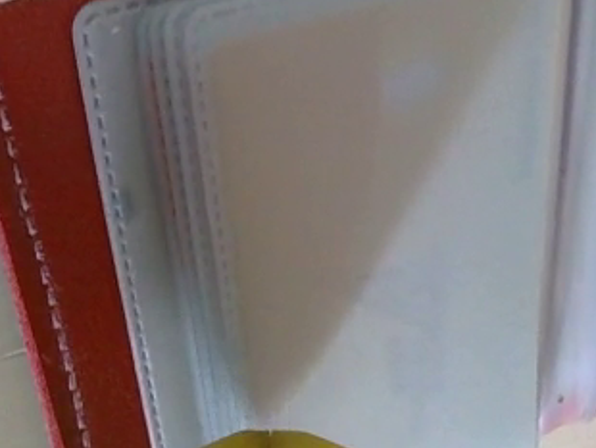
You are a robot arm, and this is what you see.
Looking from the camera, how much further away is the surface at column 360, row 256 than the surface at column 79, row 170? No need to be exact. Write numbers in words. Two centimetres
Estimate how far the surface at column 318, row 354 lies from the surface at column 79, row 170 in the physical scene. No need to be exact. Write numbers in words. Four centimetres
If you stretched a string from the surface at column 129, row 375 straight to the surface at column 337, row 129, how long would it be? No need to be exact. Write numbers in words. Four centimetres
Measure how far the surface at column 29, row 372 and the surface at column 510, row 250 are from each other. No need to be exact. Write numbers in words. Seven centimetres
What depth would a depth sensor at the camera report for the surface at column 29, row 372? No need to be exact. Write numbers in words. Nine centimetres
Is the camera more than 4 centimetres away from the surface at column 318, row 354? Yes
